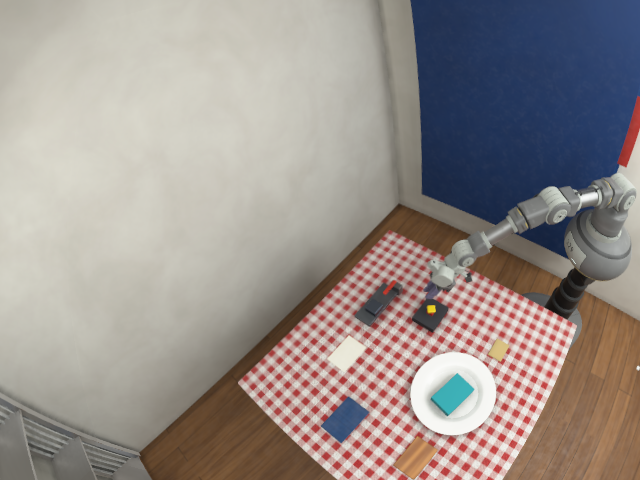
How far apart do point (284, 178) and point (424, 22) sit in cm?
115.8

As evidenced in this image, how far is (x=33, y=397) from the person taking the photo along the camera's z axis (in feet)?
3.250

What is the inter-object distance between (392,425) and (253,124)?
4.521 ft

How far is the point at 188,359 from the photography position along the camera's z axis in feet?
5.594

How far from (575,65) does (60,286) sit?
2.403 meters

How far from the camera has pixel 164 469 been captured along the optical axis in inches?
61.40

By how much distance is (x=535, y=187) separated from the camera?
154.7cm

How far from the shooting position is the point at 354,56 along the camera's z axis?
65.89 inches

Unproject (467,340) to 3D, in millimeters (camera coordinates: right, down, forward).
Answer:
(562, 383, 1099)

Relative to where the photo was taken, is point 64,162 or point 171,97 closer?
point 64,162

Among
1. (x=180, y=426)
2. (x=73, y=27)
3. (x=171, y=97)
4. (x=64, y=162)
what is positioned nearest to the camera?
(x=73, y=27)

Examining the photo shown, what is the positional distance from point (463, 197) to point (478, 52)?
0.996 m

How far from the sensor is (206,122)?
4.073 ft

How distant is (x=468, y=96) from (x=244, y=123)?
1192 millimetres

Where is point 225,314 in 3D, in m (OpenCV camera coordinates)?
(-0.552, 0.435, 1.793)

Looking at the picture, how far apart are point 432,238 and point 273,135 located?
153.6 centimetres

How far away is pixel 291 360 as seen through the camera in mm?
1205

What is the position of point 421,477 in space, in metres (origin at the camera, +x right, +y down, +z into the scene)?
(0.327, 0.765, 0.804)

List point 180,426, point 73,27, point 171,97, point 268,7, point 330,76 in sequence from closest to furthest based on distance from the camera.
1. point 73,27
2. point 171,97
3. point 268,7
4. point 330,76
5. point 180,426

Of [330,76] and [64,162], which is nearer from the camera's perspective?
[64,162]

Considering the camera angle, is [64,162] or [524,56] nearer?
[64,162]

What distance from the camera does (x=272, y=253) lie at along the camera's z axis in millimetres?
1881

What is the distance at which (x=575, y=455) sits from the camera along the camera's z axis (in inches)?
44.01
